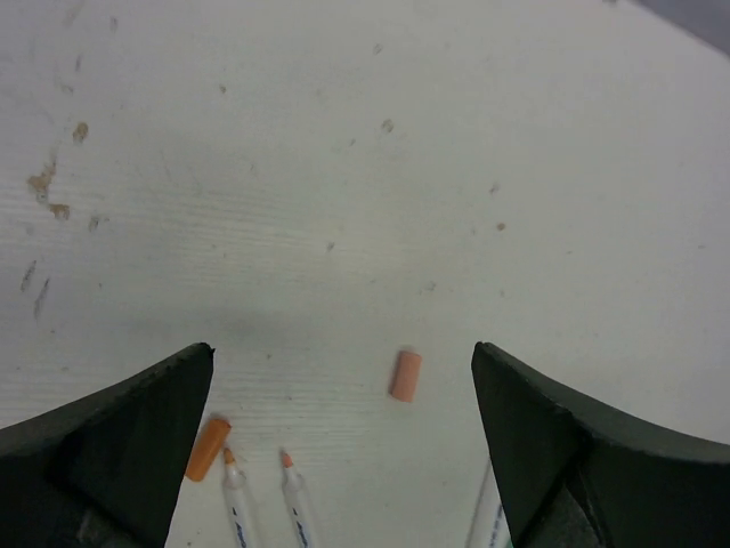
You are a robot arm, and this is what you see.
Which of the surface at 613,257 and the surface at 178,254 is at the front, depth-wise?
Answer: surface at 178,254
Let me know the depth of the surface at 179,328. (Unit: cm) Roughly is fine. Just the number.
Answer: 23
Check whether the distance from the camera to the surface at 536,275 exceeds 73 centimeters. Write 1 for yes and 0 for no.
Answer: 0
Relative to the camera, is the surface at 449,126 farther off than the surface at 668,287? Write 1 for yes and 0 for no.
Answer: 0
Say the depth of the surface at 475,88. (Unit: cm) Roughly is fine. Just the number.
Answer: 30
